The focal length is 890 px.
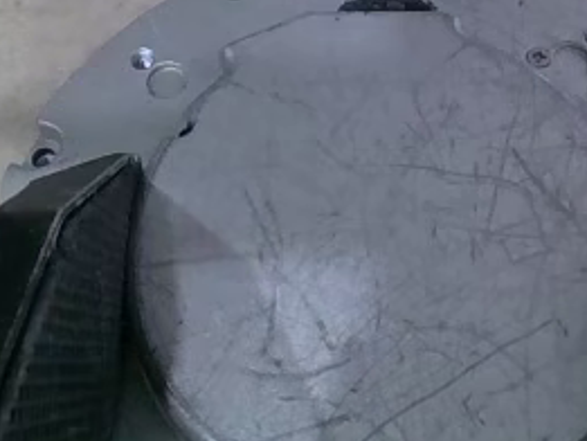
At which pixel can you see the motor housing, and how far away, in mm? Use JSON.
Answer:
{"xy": [363, 237], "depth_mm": 97}

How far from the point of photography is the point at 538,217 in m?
0.098

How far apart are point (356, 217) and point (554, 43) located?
4.0 centimetres

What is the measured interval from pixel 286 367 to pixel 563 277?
0.031 meters

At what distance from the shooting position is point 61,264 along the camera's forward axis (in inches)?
3.05

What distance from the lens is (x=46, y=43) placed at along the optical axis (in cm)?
15.7

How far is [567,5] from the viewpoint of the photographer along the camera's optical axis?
0.389 ft

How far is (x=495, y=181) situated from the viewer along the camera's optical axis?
10.0cm

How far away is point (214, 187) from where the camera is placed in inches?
3.97

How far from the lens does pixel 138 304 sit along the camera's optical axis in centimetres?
9.6

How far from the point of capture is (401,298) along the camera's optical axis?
0.094m

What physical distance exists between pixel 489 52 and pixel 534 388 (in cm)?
4.1

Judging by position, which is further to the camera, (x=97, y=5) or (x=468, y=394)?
(x=97, y=5)

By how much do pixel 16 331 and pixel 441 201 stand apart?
1.92 inches

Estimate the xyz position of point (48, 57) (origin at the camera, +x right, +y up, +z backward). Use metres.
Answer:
(-0.043, 0.029, -0.156)

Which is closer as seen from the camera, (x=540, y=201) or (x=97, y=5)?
(x=540, y=201)

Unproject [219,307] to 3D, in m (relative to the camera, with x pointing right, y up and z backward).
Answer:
(-0.008, -0.009, -0.094)
